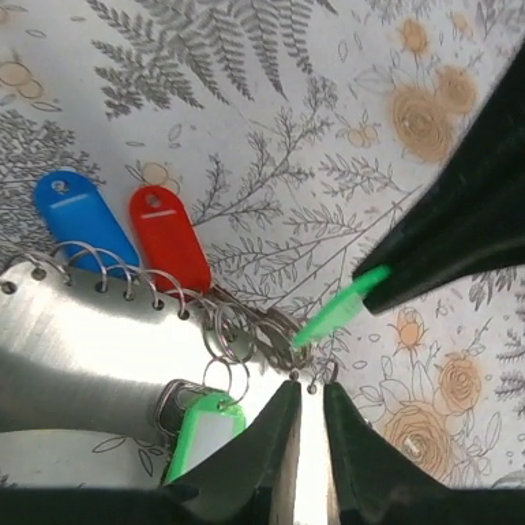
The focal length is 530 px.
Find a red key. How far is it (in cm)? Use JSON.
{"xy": [162, 227], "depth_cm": 20.3}
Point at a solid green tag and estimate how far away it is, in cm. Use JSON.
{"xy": [214, 420], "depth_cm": 18.6}
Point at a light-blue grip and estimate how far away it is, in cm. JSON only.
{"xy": [71, 206], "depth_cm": 19.2}
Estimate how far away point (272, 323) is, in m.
0.220
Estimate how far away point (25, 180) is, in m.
0.189
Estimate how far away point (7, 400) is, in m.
0.165
